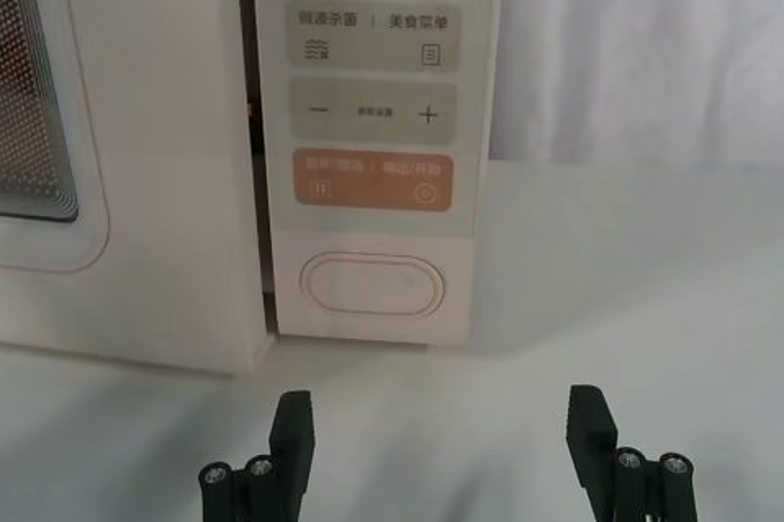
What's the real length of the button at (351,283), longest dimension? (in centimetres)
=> roughly 5.8 centimetres
